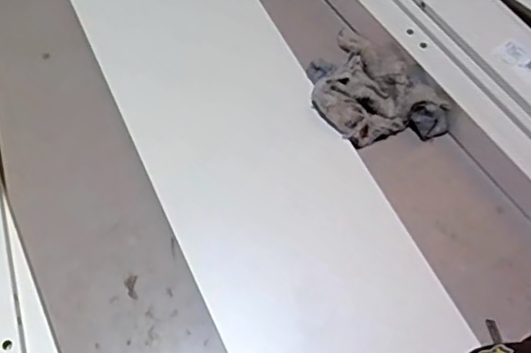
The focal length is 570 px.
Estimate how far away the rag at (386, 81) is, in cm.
83.9
